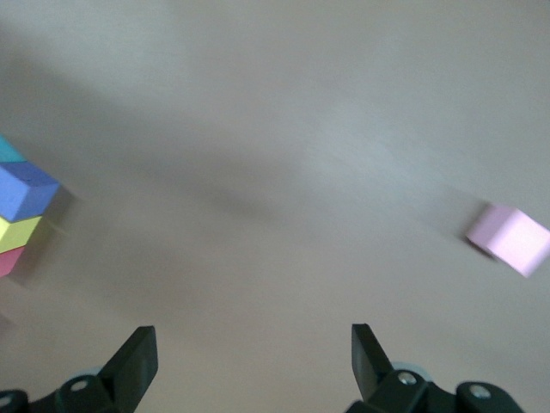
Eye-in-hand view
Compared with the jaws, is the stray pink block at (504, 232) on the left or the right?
The stray pink block at (504, 232)? right.
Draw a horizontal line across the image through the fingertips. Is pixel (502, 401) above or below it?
Pixel (502, 401) appears below the fingertips in the image.
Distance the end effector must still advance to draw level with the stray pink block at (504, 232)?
I'd say 26.2 centimetres.
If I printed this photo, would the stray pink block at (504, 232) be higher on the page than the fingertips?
Yes.
